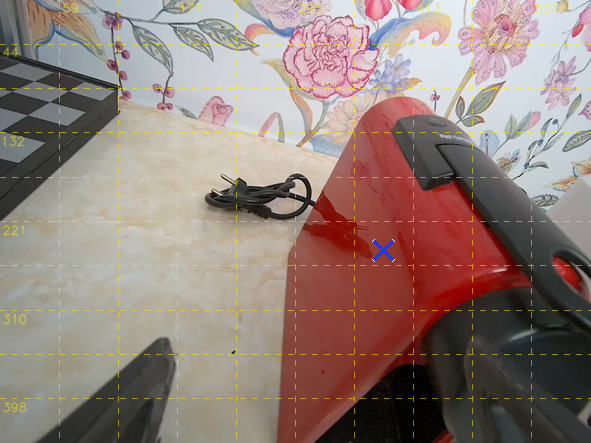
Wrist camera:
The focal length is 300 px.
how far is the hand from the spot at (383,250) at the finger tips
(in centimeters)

7.1 cm

